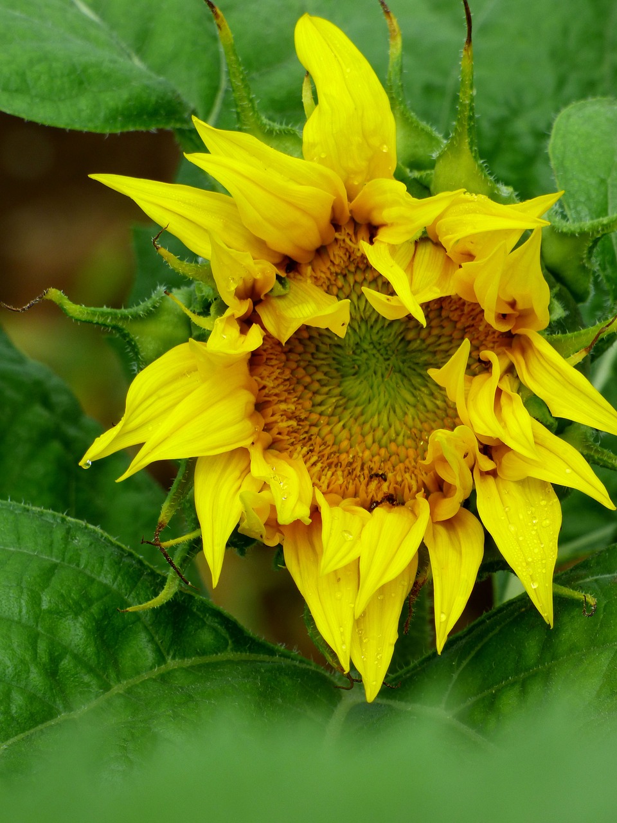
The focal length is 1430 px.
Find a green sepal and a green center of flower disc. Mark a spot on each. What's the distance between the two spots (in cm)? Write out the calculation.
Green sepal: pixel (135, 323), depth ≈ 35.0 cm
Green center of flower disc: pixel (364, 386), depth ≈ 36.5 cm
Offset in the image plane ≈ 5.9 cm
Depth offset = 36.5 − 35.0 = 1.5 cm
Straight-line distance = √(offset in the image plane² + depth offset²) = √(5.9² + 1.5²) = 6.1 cm
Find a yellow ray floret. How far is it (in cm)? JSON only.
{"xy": [191, 214], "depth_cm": 34.2}
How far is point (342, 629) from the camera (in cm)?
33.4
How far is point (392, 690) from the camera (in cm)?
36.5
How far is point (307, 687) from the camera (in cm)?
36.6
